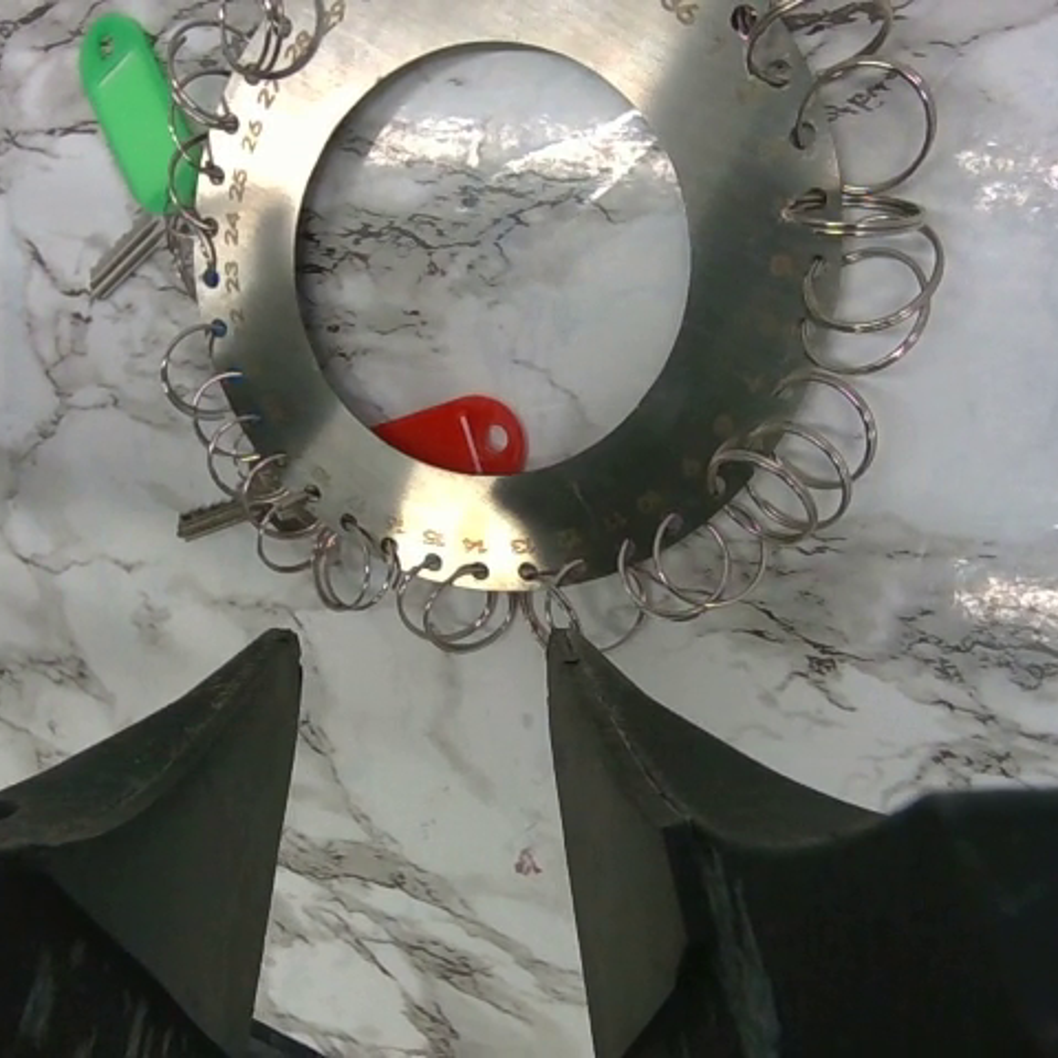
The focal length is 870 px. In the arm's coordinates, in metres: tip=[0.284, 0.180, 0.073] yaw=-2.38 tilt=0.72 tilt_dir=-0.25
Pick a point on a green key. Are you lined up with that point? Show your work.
Green key: pixel (124, 78)
Going straight down, the gripper lands at: (527, 562)
Offset right in the image ≈ -0.103 m
Offset up in the image ≈ 0.109 m
Image right, in the arm's axes = (cos(yaw), sin(yaw)) = (cos(-2.38), sin(-2.38)) = (-0.724, -0.690)
Image up, in the arm's axes = (-sin(yaw), cos(yaw)) = (0.690, -0.724)
Move = offset right * image right + offset up * image up = -0.103 * (-0.724, -0.690) + 0.109 * (0.690, -0.724) = (0.150, -0.008) m
New position = tip + move = (0.284, 0.180) + (0.150, -0.008) = (0.434, 0.172) m
Length of the move = sqrt(0.150^2 + (-0.008)^2) = 0.150 m
Lined up (within 0.02 m)? 0.150 >= 0.02, so no
